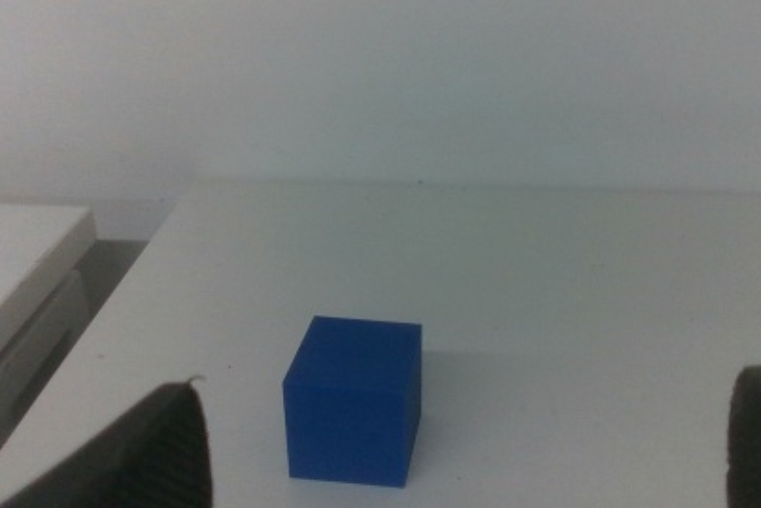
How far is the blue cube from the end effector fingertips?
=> about 23.0 cm
